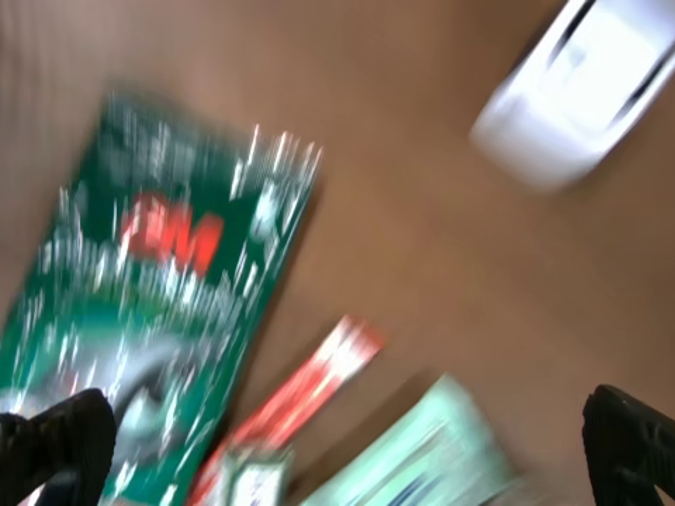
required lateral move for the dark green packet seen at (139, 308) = left
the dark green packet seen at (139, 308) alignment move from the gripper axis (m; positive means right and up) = -0.13, -0.08
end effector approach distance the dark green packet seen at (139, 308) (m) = 0.16
